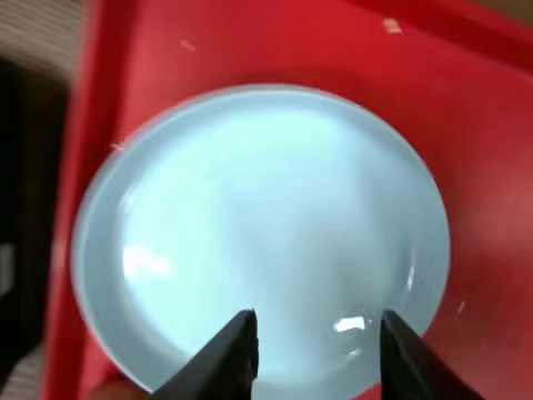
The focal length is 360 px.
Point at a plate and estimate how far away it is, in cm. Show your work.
Location: (261, 207)
Opposite edges: (73, 242), (449, 242)
Size in pixels = 449 - 73 = 376 px
Real size ~ 18.5 cm
Depth = focal length * real size / size in pixels = 360 * 18.5 / 376 = 17.7 cm
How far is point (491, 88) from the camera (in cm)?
19.5
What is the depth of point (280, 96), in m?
0.16
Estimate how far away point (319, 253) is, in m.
0.20
